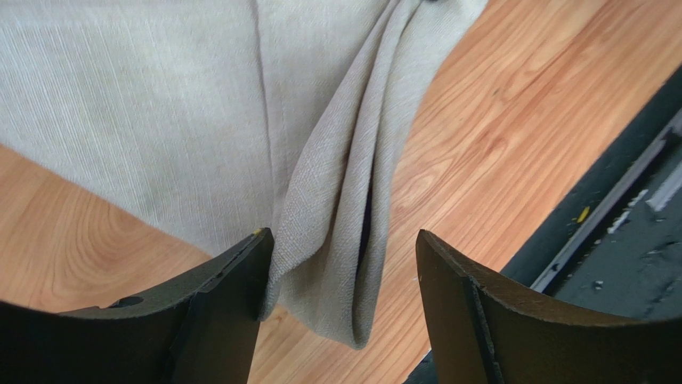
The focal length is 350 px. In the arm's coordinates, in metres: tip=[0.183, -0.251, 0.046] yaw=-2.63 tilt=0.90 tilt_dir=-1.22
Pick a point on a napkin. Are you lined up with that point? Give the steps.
Napkin: at (337, 200)
Where the gripper would land if it went straight down: (344, 239)
Gap right in the picture ≈ -0.002 m
Gap up in the picture ≈ 0.016 m
Picture right, in the arm's axes = (cos(yaw), sin(yaw)) = (cos(-2.63), sin(-2.63)) = (-0.872, -0.490)
Picture up, in the arm's axes = (-sin(yaw), cos(yaw)) = (0.490, -0.872)
Move = gap right * picture right + gap up * picture up = -0.002 * (-0.872, -0.490) + 0.016 * (0.490, -0.872) = (0.010, -0.013) m
Target = tip + move = (0.183, -0.251) + (0.010, -0.013) = (0.193, -0.264) m
Distance to move = sqrt(0.010^2 + (-0.013)^2) = 0.016 m
Lined up (within 0.02 m)? 0.016 < 0.02, so yes
